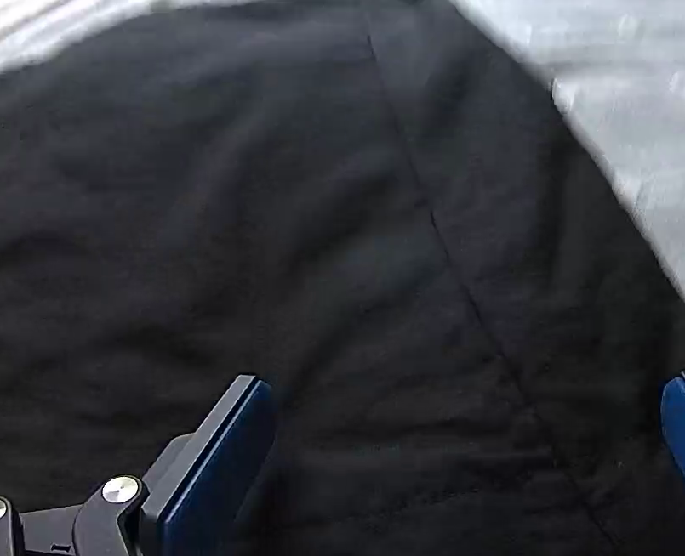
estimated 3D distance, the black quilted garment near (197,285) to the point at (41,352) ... 65 mm
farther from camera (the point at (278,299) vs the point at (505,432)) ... the point at (278,299)
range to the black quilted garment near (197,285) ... 169 mm
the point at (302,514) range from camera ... 122 mm
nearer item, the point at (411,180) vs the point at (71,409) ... the point at (71,409)
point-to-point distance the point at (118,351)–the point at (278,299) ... 57 mm
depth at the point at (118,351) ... 159 mm
